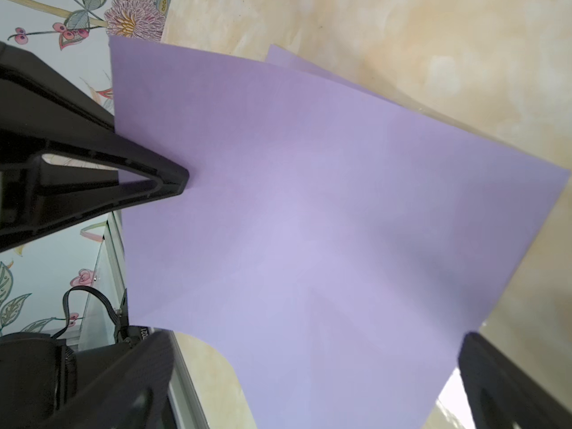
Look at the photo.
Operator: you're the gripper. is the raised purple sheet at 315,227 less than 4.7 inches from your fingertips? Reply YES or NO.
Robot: YES.
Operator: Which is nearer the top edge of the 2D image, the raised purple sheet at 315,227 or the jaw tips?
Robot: The raised purple sheet at 315,227.
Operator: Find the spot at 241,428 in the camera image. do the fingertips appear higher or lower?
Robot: Higher.
